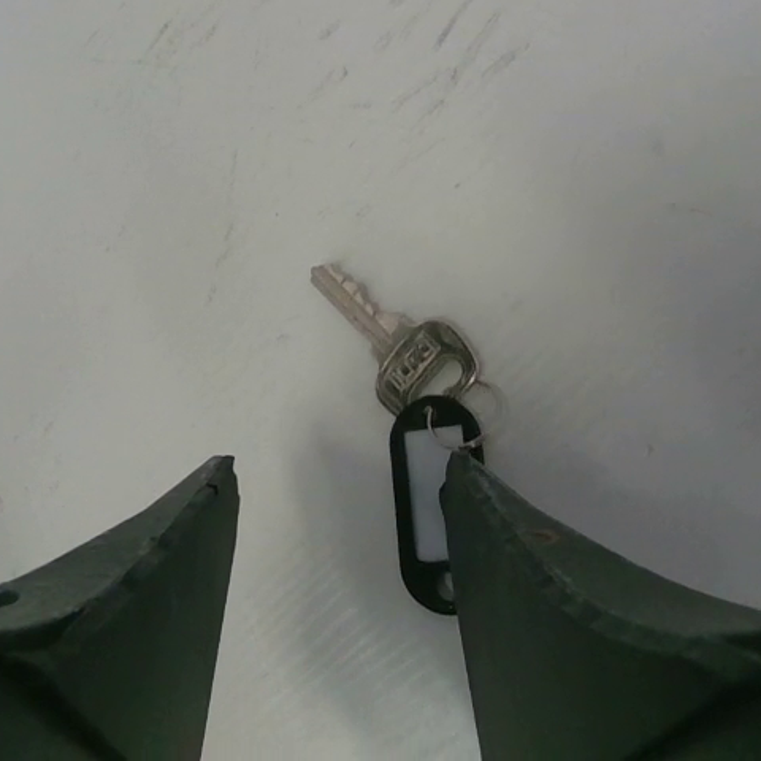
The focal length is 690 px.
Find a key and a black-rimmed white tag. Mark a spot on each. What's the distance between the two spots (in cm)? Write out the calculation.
Key: pixel (417, 349), depth ≈ 16.3 cm
Black-rimmed white tag: pixel (436, 424), depth ≈ 15.4 cm
Gap across the image ≈ 1.8 cm
Depth gap = 16.3 - 15.4 = 0.9 cm
Distance = √(gap across the image² + depth gap²) = √(1.8² + 0.9²) = 2.0 cm
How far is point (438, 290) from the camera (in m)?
0.164
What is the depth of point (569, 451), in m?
0.143
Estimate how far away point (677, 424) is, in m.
0.133
